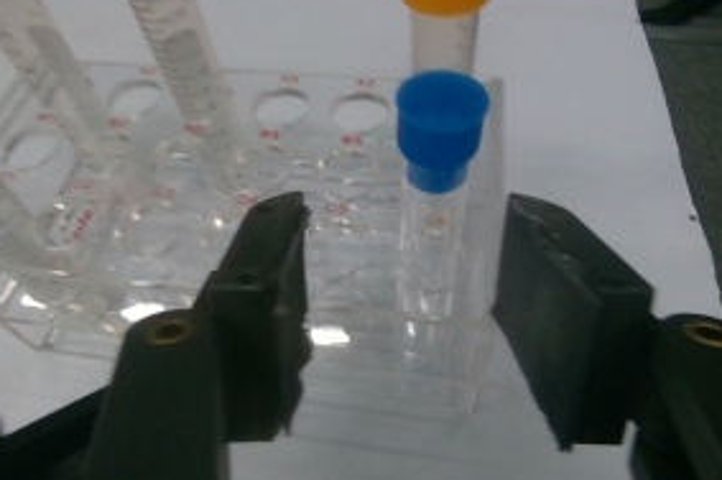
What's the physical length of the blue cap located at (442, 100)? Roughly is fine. Approximately 2 cm
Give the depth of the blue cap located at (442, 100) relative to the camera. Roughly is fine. Approximately 10 cm
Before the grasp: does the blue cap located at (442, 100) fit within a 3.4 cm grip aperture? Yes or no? Yes
